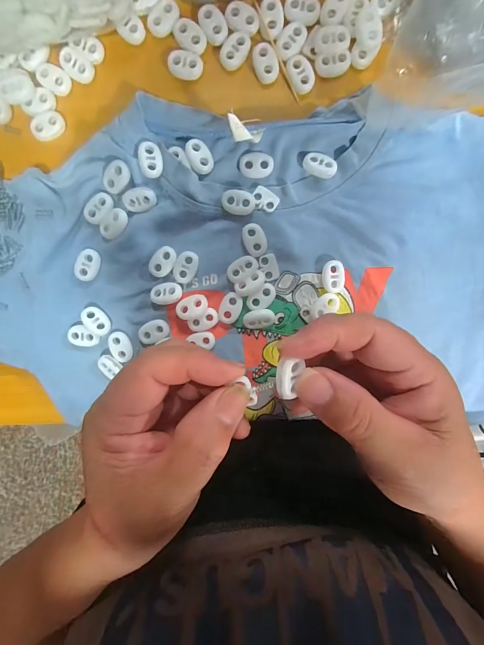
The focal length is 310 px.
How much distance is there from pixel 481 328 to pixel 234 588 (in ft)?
0.769

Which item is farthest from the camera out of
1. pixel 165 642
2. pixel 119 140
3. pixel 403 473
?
pixel 119 140

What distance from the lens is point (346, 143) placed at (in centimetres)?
20.4

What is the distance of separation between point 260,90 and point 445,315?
20.0 cm

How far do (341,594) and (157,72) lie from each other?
34.1 cm

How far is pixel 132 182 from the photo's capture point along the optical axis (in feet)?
0.665

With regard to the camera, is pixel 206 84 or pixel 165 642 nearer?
pixel 165 642

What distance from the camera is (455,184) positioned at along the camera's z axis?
205 mm

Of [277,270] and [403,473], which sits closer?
[403,473]

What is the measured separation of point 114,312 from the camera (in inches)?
8.78

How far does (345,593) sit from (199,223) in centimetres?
24.2

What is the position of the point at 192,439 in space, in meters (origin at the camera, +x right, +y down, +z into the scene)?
(-0.020, 0.048, 0.127)

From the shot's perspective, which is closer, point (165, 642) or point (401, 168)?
point (165, 642)

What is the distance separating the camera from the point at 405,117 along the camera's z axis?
7.49 inches

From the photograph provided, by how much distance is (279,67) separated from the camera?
0.646 ft

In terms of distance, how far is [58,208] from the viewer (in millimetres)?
209

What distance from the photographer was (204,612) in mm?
174

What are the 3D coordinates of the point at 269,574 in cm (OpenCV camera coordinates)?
(1.7, 15.2, 18.6)

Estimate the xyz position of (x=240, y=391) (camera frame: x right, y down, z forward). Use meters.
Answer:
(-0.001, 0.031, 0.140)

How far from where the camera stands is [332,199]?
0.684ft

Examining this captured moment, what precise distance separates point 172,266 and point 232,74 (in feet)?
0.430

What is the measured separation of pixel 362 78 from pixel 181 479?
10.21 inches

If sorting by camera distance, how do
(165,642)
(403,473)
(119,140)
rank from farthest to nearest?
(119,140) → (165,642) → (403,473)
